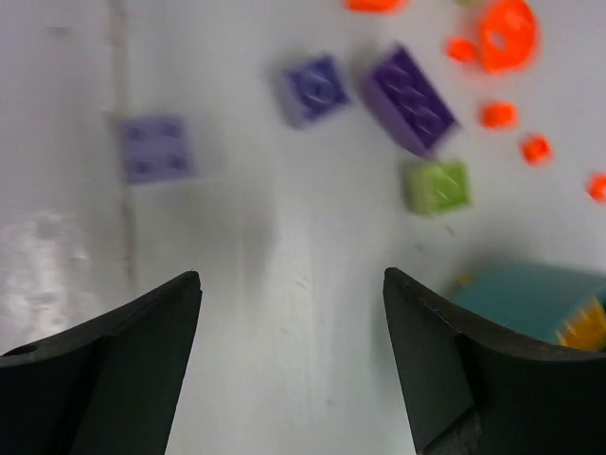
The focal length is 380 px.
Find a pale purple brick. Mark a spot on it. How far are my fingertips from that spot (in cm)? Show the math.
Where the fingertips would meet: pixel (291, 278), depth: about 14.9 cm
Pale purple brick: pixel (153, 148), depth: about 18.2 cm
Ahead = object depth - fingertip depth = 18.2 - 14.9 = 3.3 cm
Right of the fingertips: about -6.9 cm
Down from the fingertips: about -5.9 cm
Total distance = sqrt(ahead^2 + right^2 + down^2) = sqrt(3.3^2 + (-6.9)^2 + (-5.9)^2) = 9.7 cm
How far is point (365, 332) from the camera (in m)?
0.251
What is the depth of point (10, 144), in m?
0.181
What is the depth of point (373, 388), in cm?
25.6
